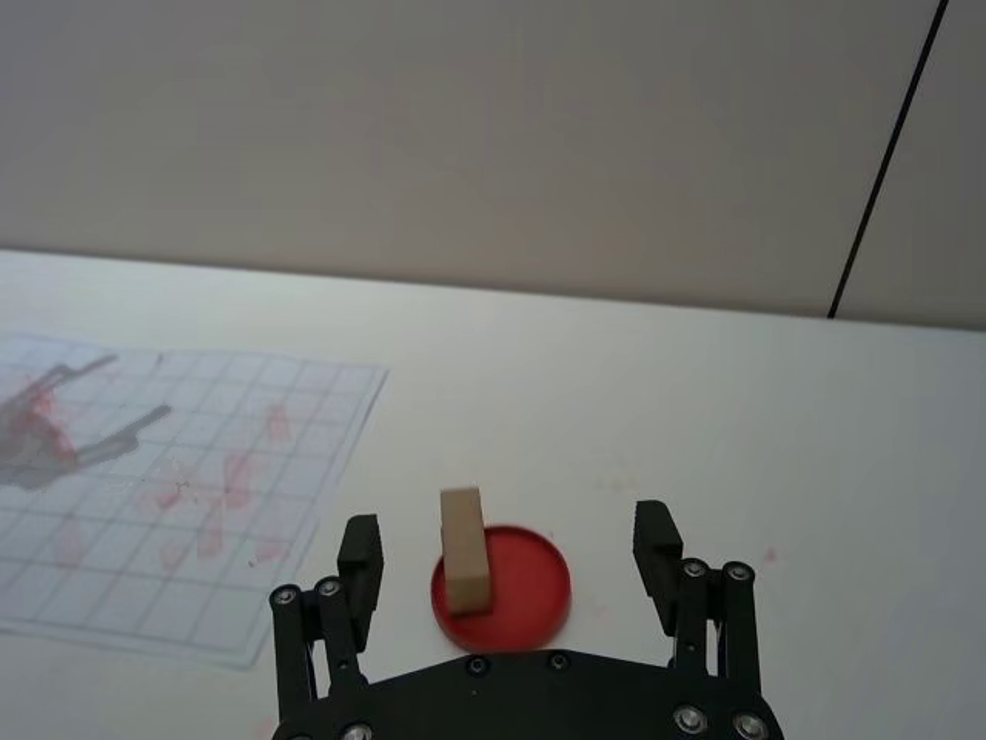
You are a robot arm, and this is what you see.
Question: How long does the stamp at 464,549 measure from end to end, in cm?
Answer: 5.4 cm

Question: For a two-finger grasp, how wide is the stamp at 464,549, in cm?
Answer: 1.8 cm

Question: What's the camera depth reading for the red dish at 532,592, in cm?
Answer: 27.6 cm

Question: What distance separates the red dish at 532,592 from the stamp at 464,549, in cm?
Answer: 4.2 cm

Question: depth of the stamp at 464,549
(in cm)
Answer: 26.0 cm

